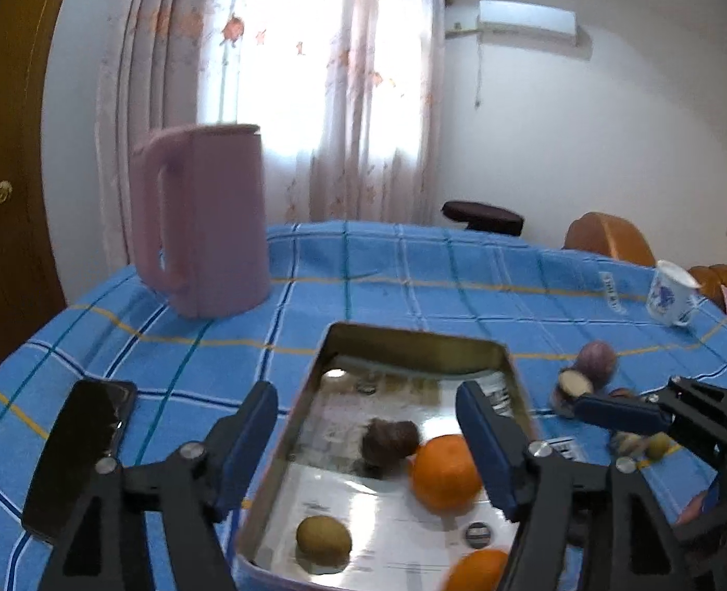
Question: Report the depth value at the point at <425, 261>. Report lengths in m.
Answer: The camera is 0.453 m from the point at <425, 261>.

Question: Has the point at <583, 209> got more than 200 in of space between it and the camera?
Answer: nope

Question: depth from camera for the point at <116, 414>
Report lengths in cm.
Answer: The camera is 18.0 cm from the point at <116, 414>.

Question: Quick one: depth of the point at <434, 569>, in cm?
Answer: Maybe 12.0 cm.

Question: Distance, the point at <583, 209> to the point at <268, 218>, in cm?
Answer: Best guess: 231.7 cm.

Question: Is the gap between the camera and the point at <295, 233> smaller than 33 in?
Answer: yep

